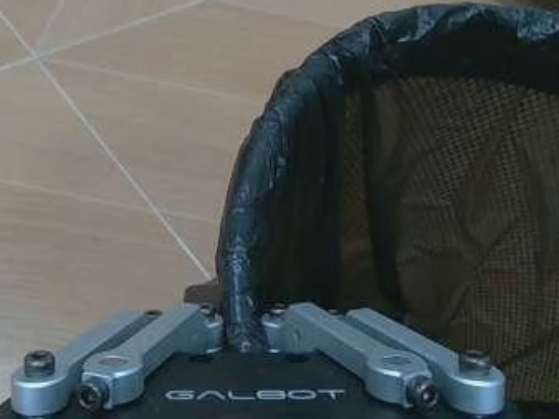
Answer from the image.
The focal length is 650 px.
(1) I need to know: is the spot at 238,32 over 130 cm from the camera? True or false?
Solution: False
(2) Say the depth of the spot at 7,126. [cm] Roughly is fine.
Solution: Looking through the camera, the spot at 7,126 is about 51 cm away.
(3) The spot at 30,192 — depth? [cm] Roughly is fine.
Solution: The distance between the lens and the spot at 30,192 is 48 cm.
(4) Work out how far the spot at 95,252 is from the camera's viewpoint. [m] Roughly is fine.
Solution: The estimated depth of the spot at 95,252 from the camera is 0.47 m.
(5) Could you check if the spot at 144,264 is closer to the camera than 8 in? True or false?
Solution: False
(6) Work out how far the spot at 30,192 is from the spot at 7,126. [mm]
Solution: From the spot at 30,192 to the spot at 7,126 it is 71 mm.
